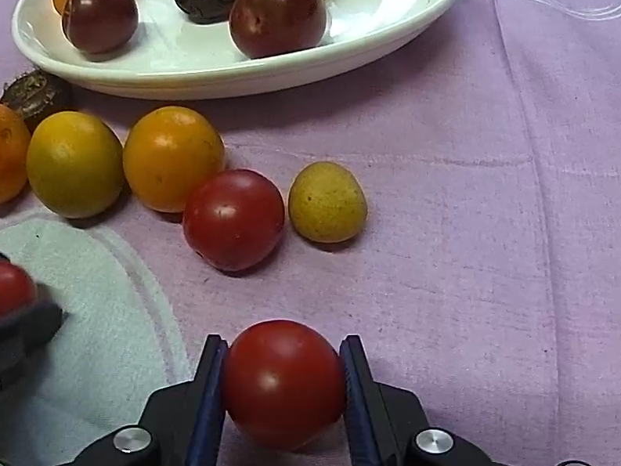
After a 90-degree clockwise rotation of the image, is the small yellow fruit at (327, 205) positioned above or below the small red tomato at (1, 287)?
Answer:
below
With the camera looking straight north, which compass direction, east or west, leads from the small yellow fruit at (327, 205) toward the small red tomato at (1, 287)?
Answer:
west
